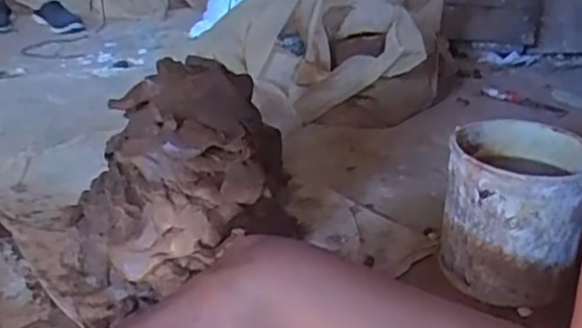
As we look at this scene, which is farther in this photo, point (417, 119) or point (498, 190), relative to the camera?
point (417, 119)

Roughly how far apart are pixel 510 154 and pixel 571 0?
3.371ft

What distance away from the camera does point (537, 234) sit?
0.713 m

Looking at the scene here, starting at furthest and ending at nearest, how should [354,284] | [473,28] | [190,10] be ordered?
[190,10] > [473,28] > [354,284]

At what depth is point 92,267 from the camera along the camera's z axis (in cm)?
79.7

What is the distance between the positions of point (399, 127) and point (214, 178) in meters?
0.627

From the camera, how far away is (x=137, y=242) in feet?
2.269

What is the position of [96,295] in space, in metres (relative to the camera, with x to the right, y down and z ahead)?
(-0.243, 0.164, 0.792)

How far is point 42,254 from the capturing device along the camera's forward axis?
2.802 feet

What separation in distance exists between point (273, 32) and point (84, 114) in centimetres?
41.2

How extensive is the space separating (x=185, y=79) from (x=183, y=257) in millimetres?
201

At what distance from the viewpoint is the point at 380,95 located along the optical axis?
1182 millimetres

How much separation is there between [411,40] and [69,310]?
0.729 m

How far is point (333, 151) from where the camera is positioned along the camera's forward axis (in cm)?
115.0

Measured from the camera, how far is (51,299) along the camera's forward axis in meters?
0.784

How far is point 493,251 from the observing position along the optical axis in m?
0.735

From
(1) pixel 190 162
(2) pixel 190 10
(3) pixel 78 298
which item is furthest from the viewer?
(2) pixel 190 10

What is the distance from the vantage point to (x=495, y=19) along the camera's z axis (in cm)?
158.1

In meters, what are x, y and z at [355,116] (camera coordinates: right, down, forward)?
(0.124, -0.091, 1.196)

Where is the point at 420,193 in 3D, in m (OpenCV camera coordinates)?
(0.212, 0.048, 1.019)

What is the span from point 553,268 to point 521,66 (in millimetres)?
937

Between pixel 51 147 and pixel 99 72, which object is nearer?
pixel 51 147

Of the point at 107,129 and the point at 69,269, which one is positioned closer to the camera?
the point at 69,269
